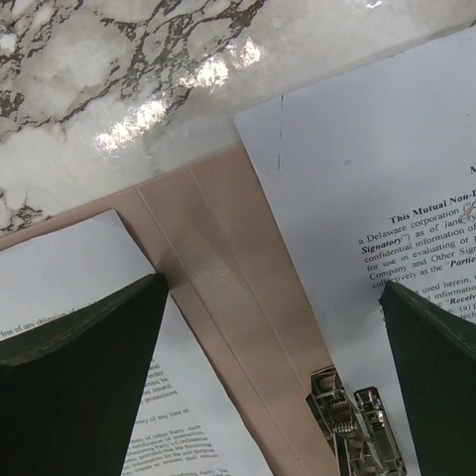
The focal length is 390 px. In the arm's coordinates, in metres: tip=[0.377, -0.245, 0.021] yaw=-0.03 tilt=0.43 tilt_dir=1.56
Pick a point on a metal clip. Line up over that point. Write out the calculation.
Metal clip: pixel (357, 430)
Where the gripper would land: (274, 287)
Offset right in the picture ≈ 0.037 m
Offset up in the picture ≈ -0.081 m
Picture right, in the arm's axes = (cos(yaw), sin(yaw)) = (cos(-0.03), sin(-0.03)) = (1.000, -0.030)
Picture up, in the arm's axes = (-sin(yaw), cos(yaw)) = (0.030, 1.000)
Move = offset right · picture right + offset up · picture up = 0.037 · (1.000, -0.030) + (-0.081) · (0.030, 1.000) = (0.035, -0.082) m
Target = tip + move = (0.377, -0.245) + (0.035, -0.082) = (0.412, -0.327) m
Length of the move = √(0.035² + (-0.082)²) = 0.089 m
Lined up before the move (within 0.02 m)? 0.089 ≥ 0.02, so no
